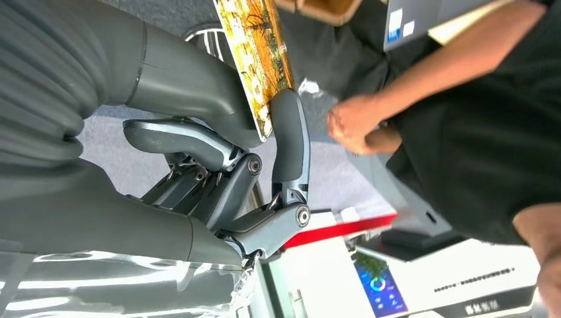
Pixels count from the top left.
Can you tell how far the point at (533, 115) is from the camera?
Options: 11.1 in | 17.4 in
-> 17.4 in
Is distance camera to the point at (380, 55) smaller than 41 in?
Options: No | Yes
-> Yes
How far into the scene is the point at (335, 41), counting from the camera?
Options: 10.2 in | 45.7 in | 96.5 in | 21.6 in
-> 21.6 in
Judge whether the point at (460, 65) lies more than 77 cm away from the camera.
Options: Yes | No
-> No
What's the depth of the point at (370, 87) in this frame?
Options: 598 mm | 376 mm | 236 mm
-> 598 mm
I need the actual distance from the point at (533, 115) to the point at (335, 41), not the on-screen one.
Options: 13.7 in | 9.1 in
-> 13.7 in
